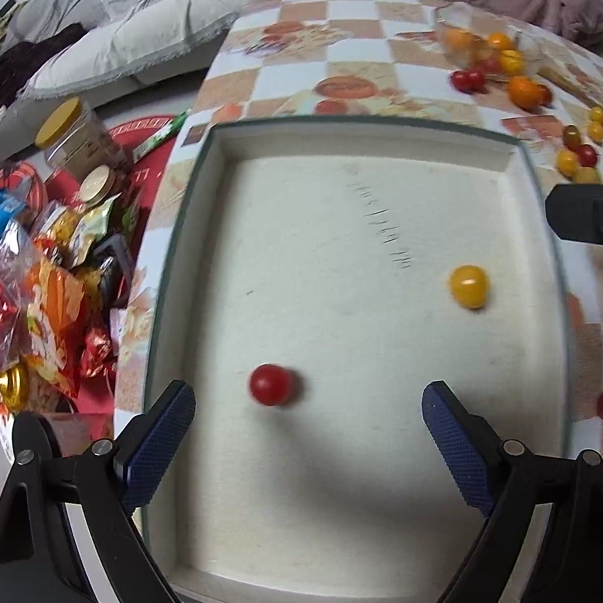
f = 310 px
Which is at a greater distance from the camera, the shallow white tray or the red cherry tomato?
shallow white tray
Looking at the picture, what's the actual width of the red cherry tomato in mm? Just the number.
21
